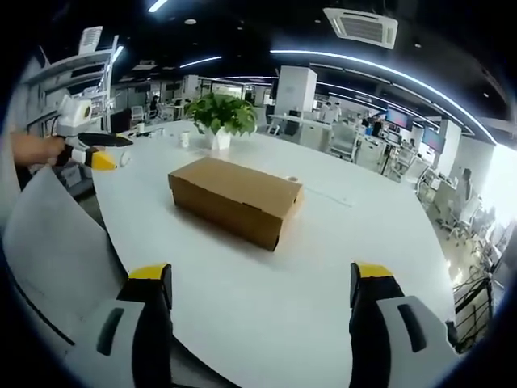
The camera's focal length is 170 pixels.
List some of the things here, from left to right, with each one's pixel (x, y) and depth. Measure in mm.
white office chair: [137, 114]; 4107 mm
white cup: [184, 137]; 827 mm
green potted plant: [220, 117]; 733 mm
brown cardboard box: [254, 205]; 307 mm
white office chair: [262, 124]; 3272 mm
white office chair: [344, 139]; 2769 mm

